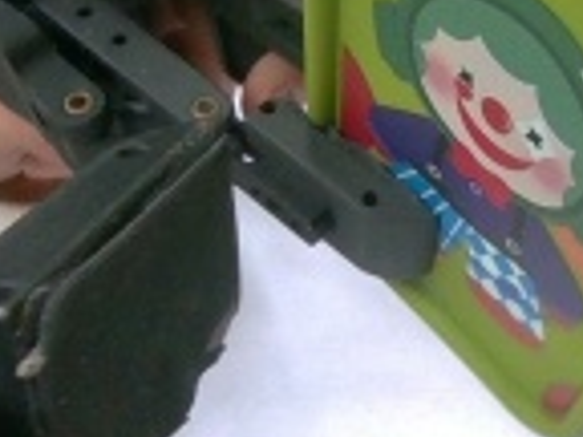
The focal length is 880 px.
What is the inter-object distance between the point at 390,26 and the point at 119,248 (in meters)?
0.045

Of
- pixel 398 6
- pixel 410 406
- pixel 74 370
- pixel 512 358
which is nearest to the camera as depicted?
pixel 74 370

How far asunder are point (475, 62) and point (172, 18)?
0.131 meters

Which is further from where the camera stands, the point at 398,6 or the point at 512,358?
the point at 512,358

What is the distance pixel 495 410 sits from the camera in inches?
12.01

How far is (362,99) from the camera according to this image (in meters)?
0.141

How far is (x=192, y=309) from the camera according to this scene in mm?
103

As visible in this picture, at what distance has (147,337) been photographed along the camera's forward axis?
3.71 inches

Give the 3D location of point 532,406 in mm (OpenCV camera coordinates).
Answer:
(44, 35, 161)

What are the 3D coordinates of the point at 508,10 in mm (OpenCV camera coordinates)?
(22, -21, 86)

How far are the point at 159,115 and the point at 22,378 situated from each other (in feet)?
0.334

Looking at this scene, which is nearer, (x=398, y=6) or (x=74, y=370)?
(x=74, y=370)

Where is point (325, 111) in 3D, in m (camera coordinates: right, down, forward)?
(0.006, -0.019, 0.159)

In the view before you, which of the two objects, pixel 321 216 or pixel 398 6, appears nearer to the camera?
pixel 398 6

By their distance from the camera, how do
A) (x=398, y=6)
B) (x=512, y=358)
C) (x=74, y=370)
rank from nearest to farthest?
1. (x=74, y=370)
2. (x=398, y=6)
3. (x=512, y=358)

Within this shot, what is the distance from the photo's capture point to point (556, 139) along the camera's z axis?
9.3 centimetres

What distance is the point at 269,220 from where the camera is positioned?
1.388ft

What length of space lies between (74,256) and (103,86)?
0.343 feet

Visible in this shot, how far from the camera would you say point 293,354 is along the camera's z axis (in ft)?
1.190

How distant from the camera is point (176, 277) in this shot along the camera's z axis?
99mm

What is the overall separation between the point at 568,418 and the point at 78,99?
10.5cm

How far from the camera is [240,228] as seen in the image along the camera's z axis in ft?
1.405

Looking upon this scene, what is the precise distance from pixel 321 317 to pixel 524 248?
0.825ft
